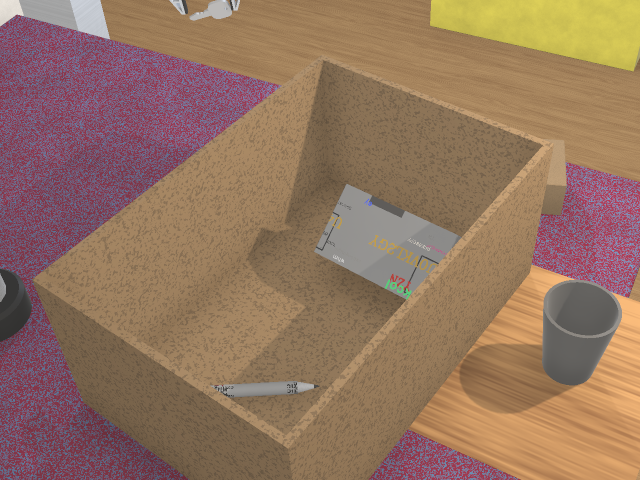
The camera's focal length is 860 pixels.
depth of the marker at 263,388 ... 78.5 cm
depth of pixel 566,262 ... 89.6 cm
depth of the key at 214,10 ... 94.5 cm
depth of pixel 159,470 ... 74.7 cm
